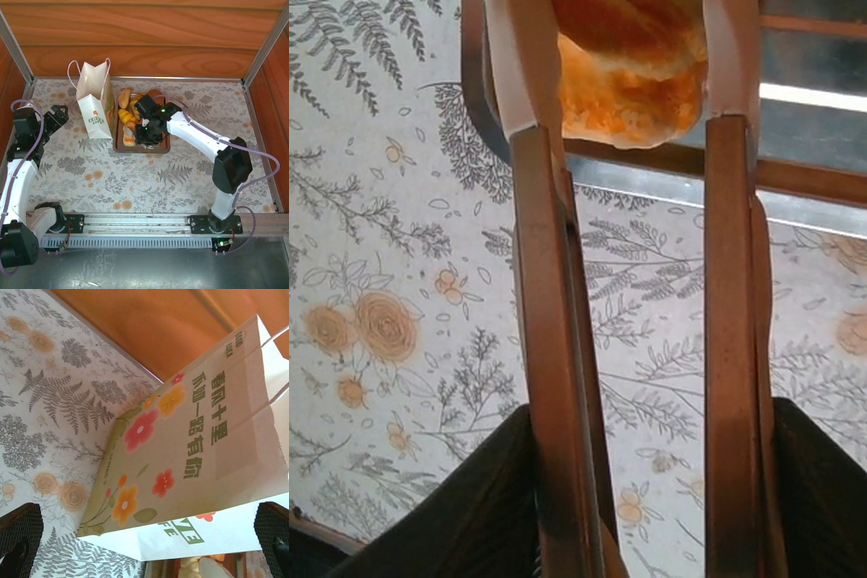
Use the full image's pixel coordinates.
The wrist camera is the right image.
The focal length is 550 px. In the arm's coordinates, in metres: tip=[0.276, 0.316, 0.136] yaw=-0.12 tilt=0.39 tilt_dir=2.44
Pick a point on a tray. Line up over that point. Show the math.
Tray: pixel (866, 191)
Going straight down, the gripper lands at: (653, 428)
Error right in the picture ~ 0.037 m
Error up in the picture ~ 0.024 m
Picture right, in the arm's axes = (cos(yaw), sin(yaw)) = (cos(-0.12), sin(-0.12)) = (0.993, -0.120)
Picture up, in the arm's axes = (-sin(yaw), cos(yaw)) = (0.120, 0.993)
Move = error right * picture right + error up * picture up = 0.037 * (0.993, -0.120) + 0.024 * (0.120, 0.993) = (0.040, 0.019) m
Goal = tip + move = (0.276, 0.316) + (0.040, 0.019) = (0.316, 0.335) m
Distance to move = sqrt(0.040**2 + 0.019**2) = 0.044 m
Lined up already (within 0.02 m)? 0.044 >= 0.02, so no
